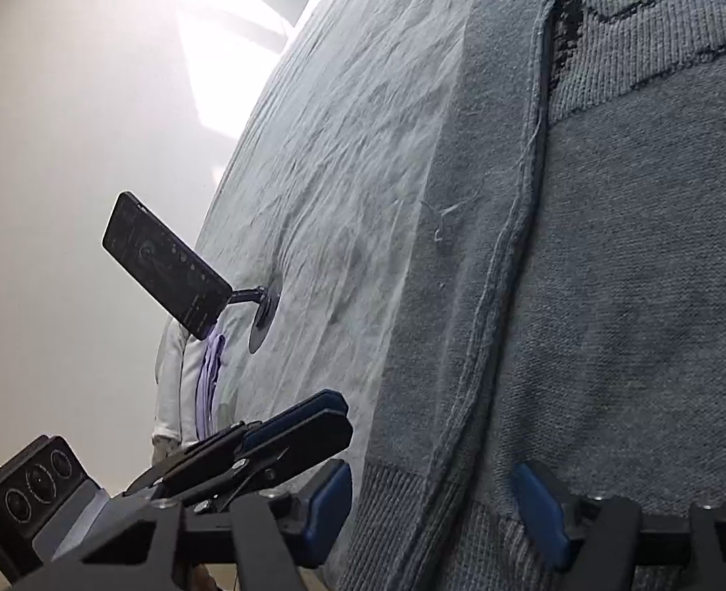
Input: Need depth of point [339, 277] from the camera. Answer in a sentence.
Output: From the viewpoint of this photo, point [339, 277] is 400 millimeters away.
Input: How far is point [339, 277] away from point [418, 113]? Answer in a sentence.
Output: The direct distance between point [339, 277] and point [418, 113] works out to 146 millimeters.
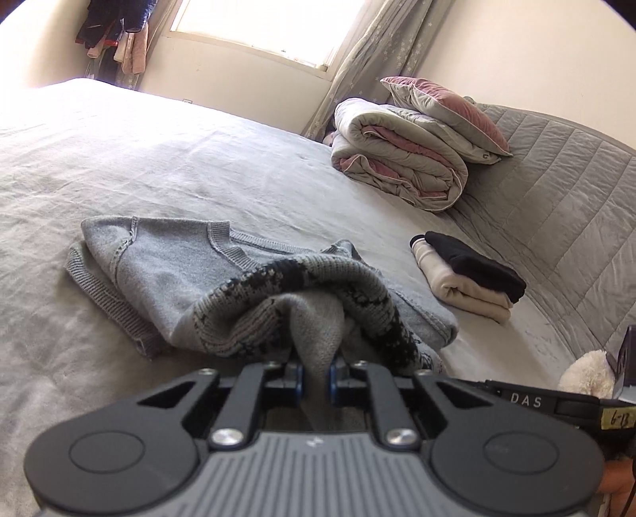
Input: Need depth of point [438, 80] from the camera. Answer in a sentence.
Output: From the viewpoint of this photo, point [438, 80] is 1602 millimeters away.
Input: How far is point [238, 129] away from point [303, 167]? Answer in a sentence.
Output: The direct distance between point [238, 129] and point [303, 167] works out to 348 millimeters.
